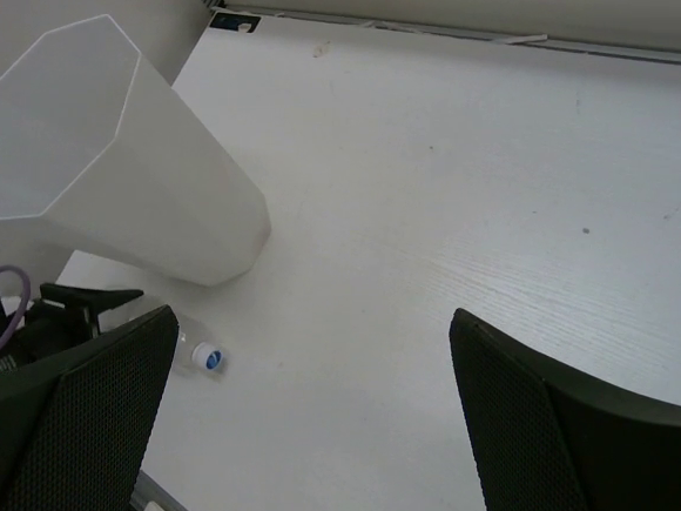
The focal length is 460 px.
Q1. Check: the bin at 132,188 nearer than 20 inches to camera? Reply YES or NO.
A1. YES

Q2. When you look at this picture and think about how far things are from the camera, which would you say is nearer, the surface at 248,49 or the surface at 483,146?
A2. the surface at 483,146

Q3. Work out how far the bin at 132,188 is from the surface at 554,274. [inches]
A3. 16.7 inches

Q4. Say how far the surface at 56,401 is from the surface at 248,49. [inches]
A4. 31.3 inches

Q5. I'd like the distance from the camera to the surface at 133,303. [inches]
A5. 25.9 inches

Q6. What's the depth of the surface at 554,274 in this frame? [inches]
A6. 19.0 inches

Q7. Does the surface at 72,79 appear closer to the camera than the surface at 56,401 in this picture? Reply YES or NO.
A7. NO

Q8. what depth is the surface at 606,102 at
[inches]
A8. 20.8 inches

